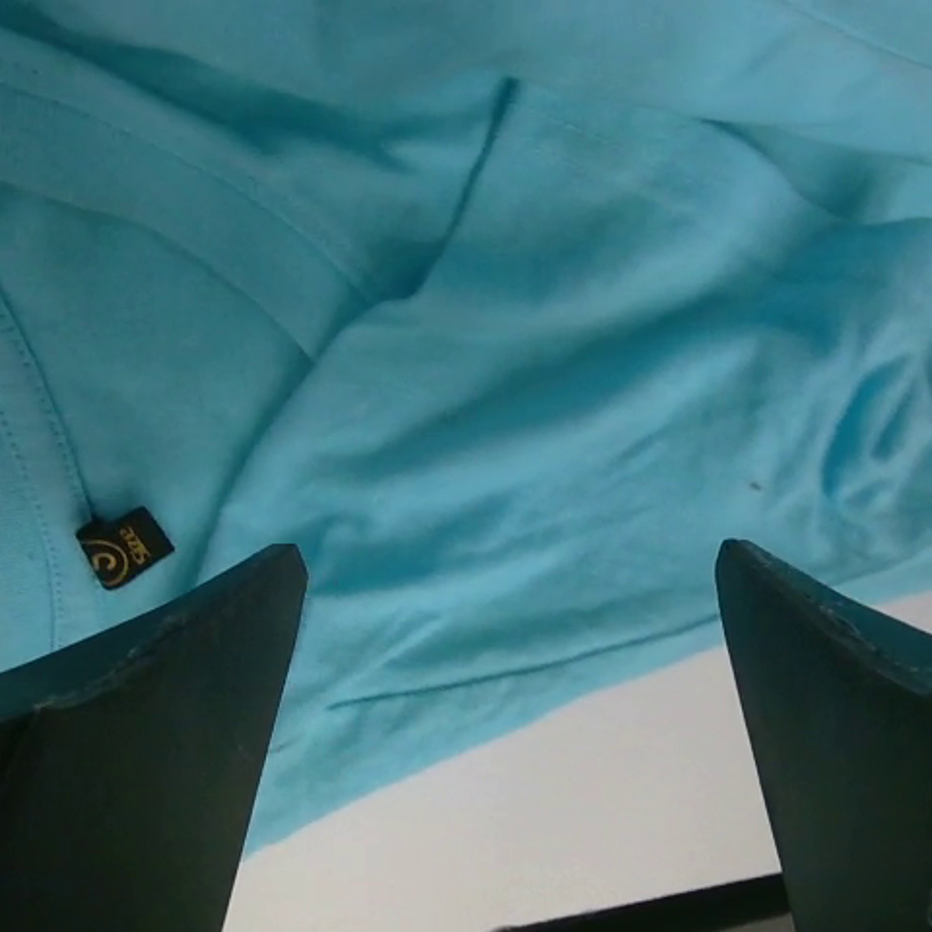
Operator: Camera-to-small dark label range?
[A] 76.0 centimeters [B] 16.7 centimeters [C] 35.6 centimeters [D] 162.1 centimeters
Robot: B
Operator: The small dark label — how wide is it in reality?
[A] 1.6 centimeters [B] 6.4 centimeters [C] 3.2 centimeters [D] 12.9 centimeters
Robot: A
Operator: Based on this photo, what's the distance between the turquoise cloth at (505,305) and the small dark label at (123,548)?
[A] 107.6 centimeters [B] 10.1 centimeters [C] 48.9 centimeters [D] 22.3 centimeters
Robot: B
